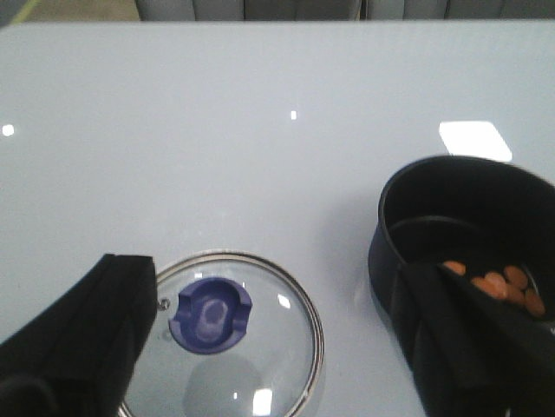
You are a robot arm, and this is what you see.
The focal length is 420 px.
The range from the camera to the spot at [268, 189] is 47.6cm.
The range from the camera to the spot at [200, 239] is 42.6cm.
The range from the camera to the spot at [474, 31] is 76.4cm.
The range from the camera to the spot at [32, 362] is 6.3cm.
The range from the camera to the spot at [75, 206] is 45.0cm.
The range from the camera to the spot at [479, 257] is 40.8cm.
